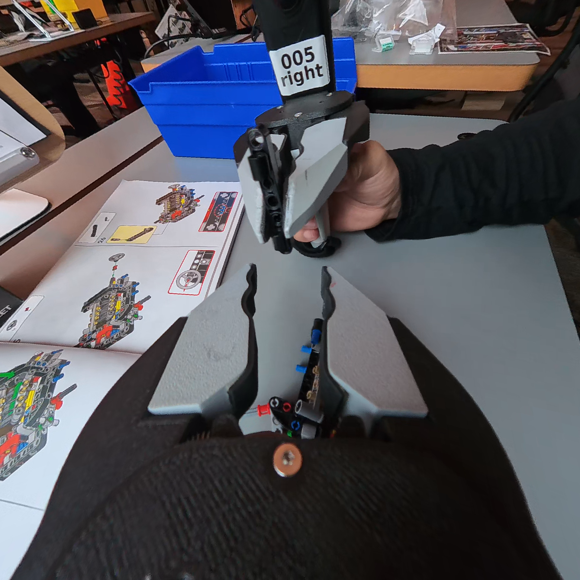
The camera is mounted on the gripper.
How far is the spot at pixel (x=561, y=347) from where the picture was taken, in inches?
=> 7.2 inches
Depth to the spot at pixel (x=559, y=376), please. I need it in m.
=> 0.171 meters
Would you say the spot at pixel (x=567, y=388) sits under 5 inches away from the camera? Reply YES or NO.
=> NO
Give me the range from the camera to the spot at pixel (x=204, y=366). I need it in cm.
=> 7.4 centimeters
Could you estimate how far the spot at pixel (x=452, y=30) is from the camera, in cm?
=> 44.9 centimeters
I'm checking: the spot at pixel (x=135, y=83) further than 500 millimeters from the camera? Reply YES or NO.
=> NO
